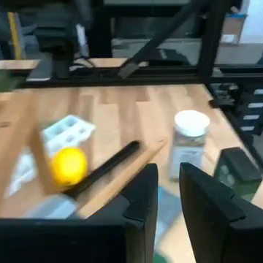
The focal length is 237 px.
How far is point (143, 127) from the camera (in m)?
0.485
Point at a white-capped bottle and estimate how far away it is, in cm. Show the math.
Pixel: (189, 142)
Opposite edges: (172, 143), (204, 147)
Size in the image = sqrt((204 - 172)^2 + (147 - 143)^2) = 32 px
True size ≈ 4.4 cm
Distance = focal length * true size / size in the image = 237 * 4.4 / 32 = 32.6 cm
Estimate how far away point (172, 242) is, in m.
0.300
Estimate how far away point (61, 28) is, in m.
0.506
